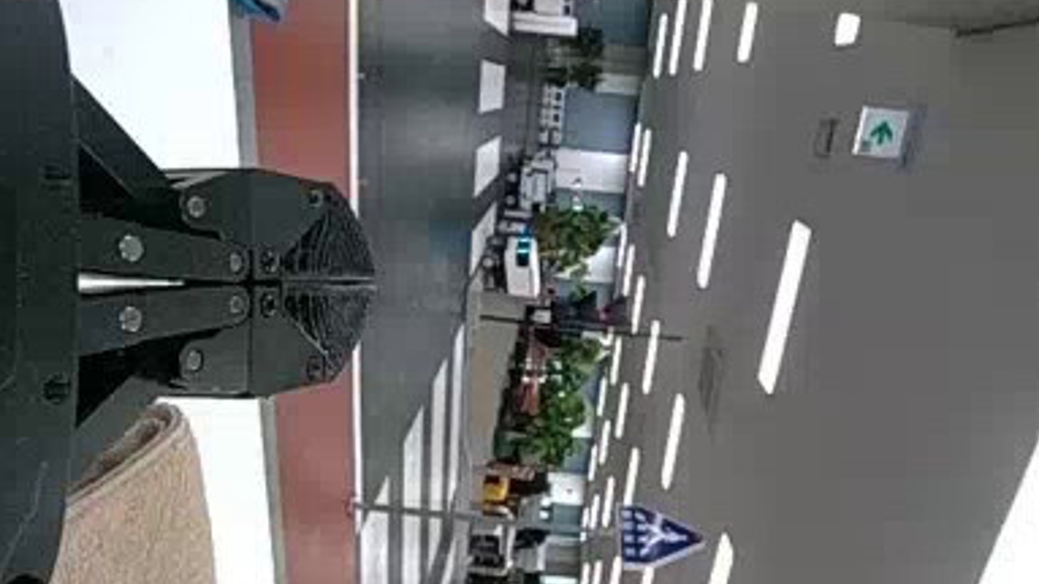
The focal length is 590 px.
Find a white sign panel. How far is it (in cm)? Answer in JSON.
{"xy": [885, 131], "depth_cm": 279.5}
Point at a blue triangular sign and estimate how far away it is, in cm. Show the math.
Pixel: (657, 536)
Edge pixels: (622, 536), (701, 536)
Size in the image = 701 - 622 = 79 px
Real size ≈ 44.6 cm
Depth = focal length × real size / size in the image = 590 × 44.6 / 79 = 333.1 cm
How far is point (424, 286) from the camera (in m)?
4.72
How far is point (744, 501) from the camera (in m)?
4.62
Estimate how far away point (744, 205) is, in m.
5.47
